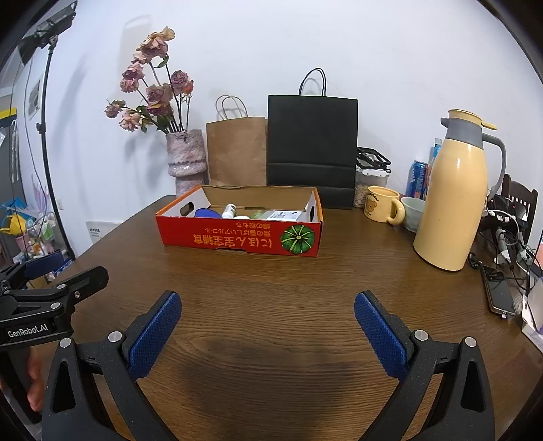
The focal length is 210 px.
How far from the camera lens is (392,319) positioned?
0.243 feet

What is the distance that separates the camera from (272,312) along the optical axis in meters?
0.258

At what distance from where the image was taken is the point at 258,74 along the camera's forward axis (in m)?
0.536

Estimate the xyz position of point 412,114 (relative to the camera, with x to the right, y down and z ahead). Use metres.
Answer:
(0.495, -0.398, 0.508)

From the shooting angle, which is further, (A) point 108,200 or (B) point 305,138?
(A) point 108,200

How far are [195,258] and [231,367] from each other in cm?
23.0

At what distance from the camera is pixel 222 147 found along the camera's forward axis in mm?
620

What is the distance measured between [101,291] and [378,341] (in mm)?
399

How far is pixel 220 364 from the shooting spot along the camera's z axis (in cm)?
18.7

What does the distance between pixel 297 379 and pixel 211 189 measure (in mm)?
524

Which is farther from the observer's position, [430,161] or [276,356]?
[430,161]

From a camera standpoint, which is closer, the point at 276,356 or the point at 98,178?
the point at 276,356

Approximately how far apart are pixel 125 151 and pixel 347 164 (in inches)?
35.06

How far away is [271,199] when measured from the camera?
56.5 cm

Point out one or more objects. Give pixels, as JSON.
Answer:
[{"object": "light stand", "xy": [44, 136]}]

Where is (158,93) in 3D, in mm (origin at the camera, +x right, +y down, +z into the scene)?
(-295, -365, 411)

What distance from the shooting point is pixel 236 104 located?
596mm

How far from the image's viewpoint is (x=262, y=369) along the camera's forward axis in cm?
18.4
